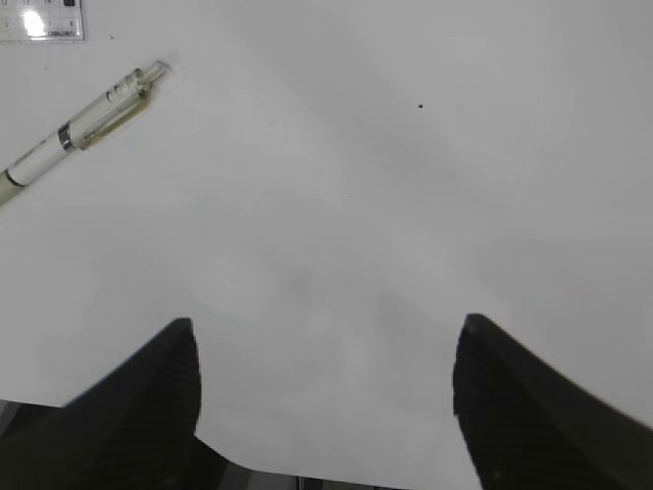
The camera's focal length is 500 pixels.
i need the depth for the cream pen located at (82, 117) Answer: 24.4 cm
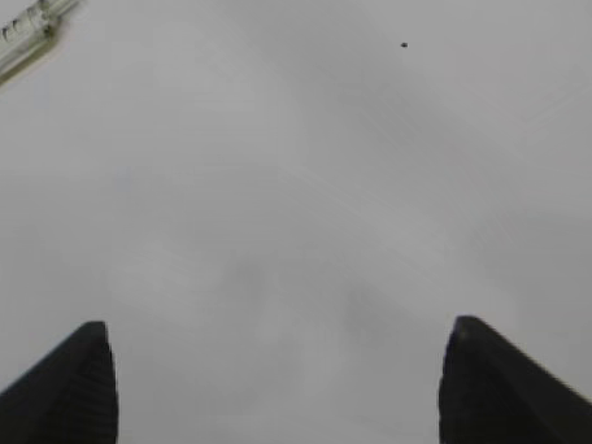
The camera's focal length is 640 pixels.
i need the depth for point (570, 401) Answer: 8.9 cm
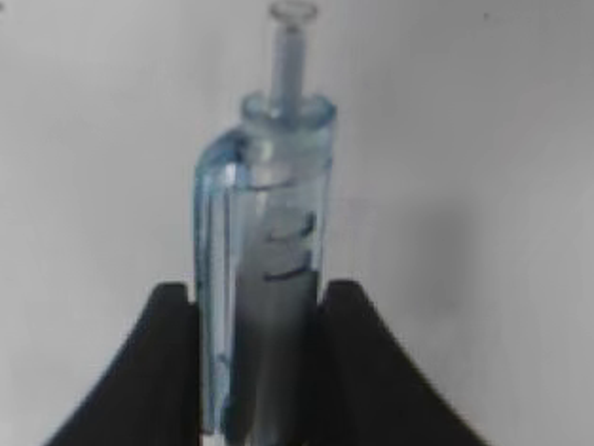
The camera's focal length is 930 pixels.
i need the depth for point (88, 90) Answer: 13.5 cm
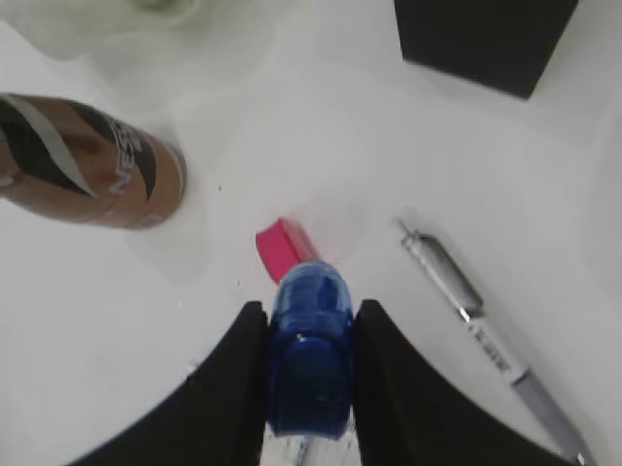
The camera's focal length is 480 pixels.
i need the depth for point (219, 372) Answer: 8.4 cm
